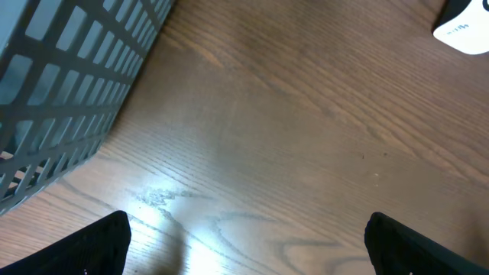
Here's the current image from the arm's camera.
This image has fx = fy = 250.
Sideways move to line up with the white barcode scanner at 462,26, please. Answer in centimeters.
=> right: 31.0 cm
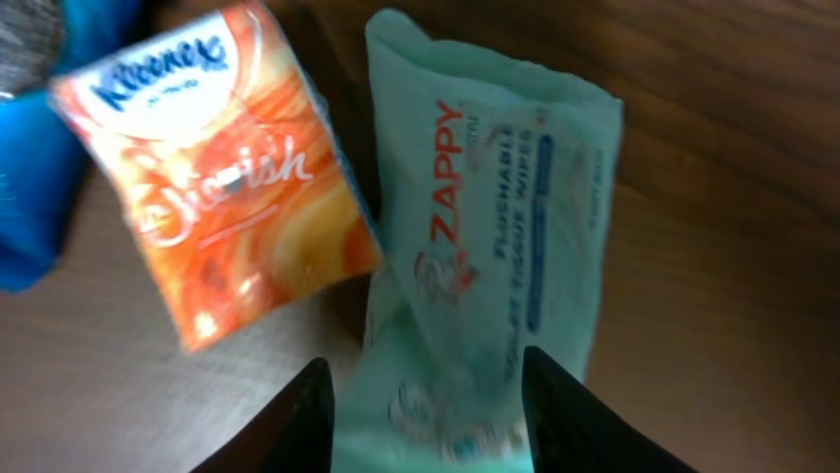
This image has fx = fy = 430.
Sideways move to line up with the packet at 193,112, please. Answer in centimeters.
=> left: 5.1 cm
